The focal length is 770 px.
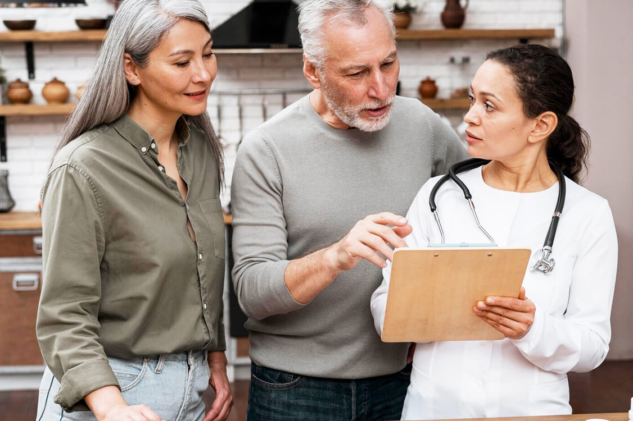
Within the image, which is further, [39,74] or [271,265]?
[39,74]

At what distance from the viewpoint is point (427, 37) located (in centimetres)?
523

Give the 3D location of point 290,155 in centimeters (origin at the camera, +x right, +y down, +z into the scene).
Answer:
(-6, -13, 190)

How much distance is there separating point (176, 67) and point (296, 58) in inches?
153

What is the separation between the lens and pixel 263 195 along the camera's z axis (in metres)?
1.86

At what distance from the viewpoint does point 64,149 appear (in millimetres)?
1631

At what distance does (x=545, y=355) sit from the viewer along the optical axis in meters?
1.56

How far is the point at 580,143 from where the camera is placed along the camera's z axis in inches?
74.7

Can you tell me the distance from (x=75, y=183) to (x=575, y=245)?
105 cm

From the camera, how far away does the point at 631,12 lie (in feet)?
16.4

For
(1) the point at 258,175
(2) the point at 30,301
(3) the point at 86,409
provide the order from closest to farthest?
(3) the point at 86,409 → (1) the point at 258,175 → (2) the point at 30,301

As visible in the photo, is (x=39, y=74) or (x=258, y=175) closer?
(x=258, y=175)

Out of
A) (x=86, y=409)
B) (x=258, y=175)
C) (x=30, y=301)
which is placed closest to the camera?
(x=86, y=409)

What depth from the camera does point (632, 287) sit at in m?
5.11

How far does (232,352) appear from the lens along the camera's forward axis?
4824 mm

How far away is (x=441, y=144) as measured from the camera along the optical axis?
207 cm

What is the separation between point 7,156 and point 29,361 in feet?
4.92

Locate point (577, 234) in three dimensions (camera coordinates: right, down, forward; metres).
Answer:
(0.56, 0.05, 1.65)

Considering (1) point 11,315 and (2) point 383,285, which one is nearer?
(2) point 383,285

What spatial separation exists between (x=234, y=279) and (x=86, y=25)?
12.2 ft

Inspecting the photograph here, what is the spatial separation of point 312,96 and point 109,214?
65 cm

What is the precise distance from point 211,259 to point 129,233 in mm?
221

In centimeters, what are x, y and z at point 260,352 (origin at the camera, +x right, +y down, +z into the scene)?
(-14, 36, 195)
